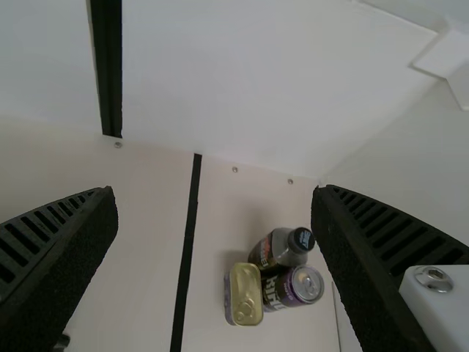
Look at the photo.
the purple can seen at <297, 287> width across (centimeters) = 5.3
the gold-lidded tin seen at <243, 287> grasp width (centimeters) = 6.3
the gold-lidded tin seen at <243, 287> major axis length (centimeters) = 10.0
camera proximity the black strip seen at <106, 11> vs the gold-lidded tin seen at <243, 287> = black strip
